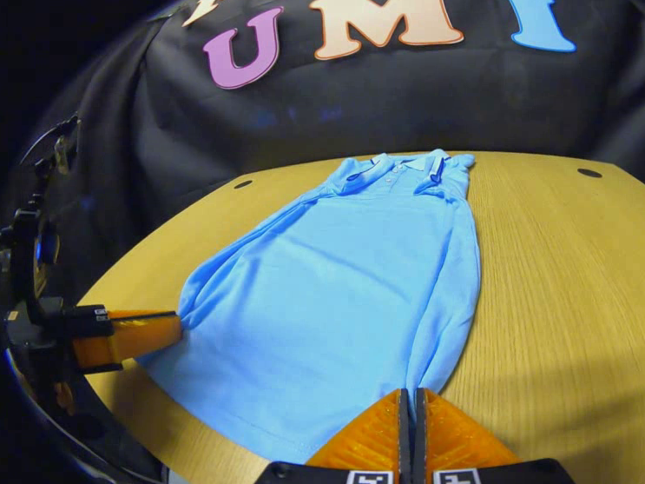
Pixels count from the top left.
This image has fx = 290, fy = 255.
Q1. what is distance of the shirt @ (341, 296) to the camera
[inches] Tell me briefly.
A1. About 9.3 inches from the camera.

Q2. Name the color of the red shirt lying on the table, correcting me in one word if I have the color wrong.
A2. Blue

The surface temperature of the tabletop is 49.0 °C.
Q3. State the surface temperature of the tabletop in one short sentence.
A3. The surface temperature of the tabletop is 49.0 °C.

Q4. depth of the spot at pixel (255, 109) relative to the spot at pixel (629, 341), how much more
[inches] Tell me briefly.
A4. About 23.1 inches further away.

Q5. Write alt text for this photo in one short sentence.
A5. Two robot grippers with orange fingers hold a light blue shirt on a wooden table.

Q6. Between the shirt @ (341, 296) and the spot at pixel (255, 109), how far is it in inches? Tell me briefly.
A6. Around 26.6 inches.

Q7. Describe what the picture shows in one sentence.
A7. A light blue collared shirt is spread on a wood-grain table with orange-fingered grippers at its lower edge, in front of a black cloth backdrop with colorful letters.

